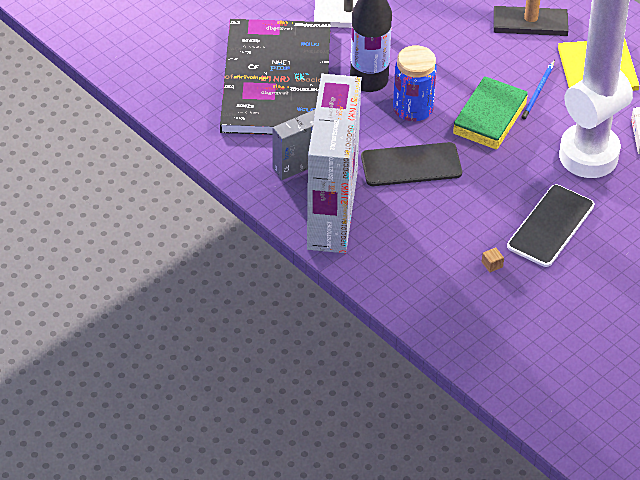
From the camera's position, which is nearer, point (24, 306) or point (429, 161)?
point (429, 161)

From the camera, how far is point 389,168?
3023 millimetres

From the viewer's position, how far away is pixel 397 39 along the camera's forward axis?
3217mm

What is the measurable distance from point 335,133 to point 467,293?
30.0cm

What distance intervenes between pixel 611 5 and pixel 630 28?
1.501 ft

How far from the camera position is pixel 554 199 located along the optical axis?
2987 mm

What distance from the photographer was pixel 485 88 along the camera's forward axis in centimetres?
311.1

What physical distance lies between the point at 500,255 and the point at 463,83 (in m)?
0.371

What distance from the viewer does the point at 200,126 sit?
3086 mm

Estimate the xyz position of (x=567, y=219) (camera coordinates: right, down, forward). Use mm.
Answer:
(360, -30, 2962)

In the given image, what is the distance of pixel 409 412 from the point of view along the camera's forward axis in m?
3.633

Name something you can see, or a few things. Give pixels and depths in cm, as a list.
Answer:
- box (333,163): 278.4 cm
- book (272,73): 313.7 cm

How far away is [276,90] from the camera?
311.3cm

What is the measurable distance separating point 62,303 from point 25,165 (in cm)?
36.4

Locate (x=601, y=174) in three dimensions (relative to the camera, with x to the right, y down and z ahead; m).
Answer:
(0.418, -0.097, 3.020)

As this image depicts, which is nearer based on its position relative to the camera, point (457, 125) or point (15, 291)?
point (457, 125)

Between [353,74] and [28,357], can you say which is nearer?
[353,74]

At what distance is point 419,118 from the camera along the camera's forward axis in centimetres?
308.8
